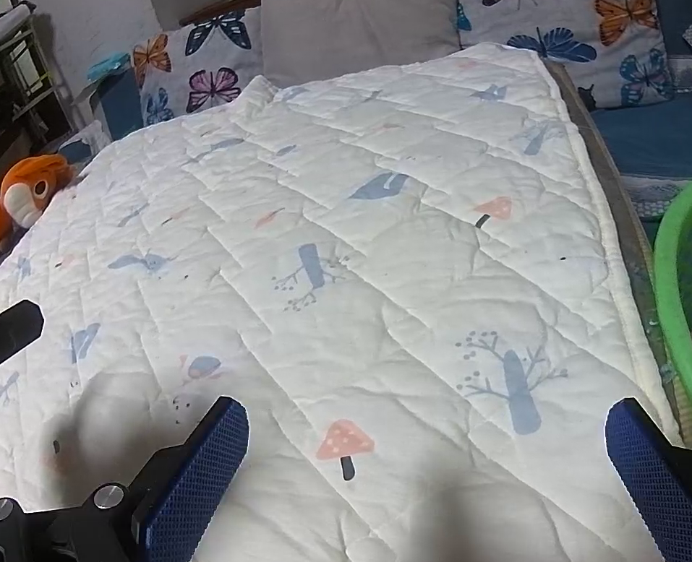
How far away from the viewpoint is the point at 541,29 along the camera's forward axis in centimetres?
91.2

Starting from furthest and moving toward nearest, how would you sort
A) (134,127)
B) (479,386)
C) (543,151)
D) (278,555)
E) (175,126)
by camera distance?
(134,127) > (175,126) > (543,151) > (479,386) > (278,555)

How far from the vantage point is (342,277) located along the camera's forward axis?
28.7cm

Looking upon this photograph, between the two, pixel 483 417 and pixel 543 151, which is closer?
pixel 483 417

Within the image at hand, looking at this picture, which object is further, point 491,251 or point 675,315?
point 491,251

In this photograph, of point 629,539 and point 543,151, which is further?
point 543,151

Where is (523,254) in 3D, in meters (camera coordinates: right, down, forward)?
(0.105, -0.016, 0.251)

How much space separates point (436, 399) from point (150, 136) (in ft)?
2.29

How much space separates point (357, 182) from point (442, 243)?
11.6 cm

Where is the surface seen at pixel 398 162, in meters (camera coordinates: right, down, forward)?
(0.043, -0.101, 0.371)

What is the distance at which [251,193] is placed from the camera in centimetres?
41.0

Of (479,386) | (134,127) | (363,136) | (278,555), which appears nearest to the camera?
(278,555)

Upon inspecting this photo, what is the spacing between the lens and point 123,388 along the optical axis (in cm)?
27.7

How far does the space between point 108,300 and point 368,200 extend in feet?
0.81

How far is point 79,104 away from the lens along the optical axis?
5.603 ft

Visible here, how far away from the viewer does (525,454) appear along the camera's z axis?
0.17 metres

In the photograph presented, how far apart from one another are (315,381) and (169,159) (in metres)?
0.46

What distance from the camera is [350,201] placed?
34.8cm

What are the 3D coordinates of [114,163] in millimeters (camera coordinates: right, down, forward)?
(-399, -191, 665)

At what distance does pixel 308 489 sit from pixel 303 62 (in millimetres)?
1204

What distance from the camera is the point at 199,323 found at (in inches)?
11.74

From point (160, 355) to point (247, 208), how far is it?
0.16 metres

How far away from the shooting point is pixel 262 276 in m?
0.31
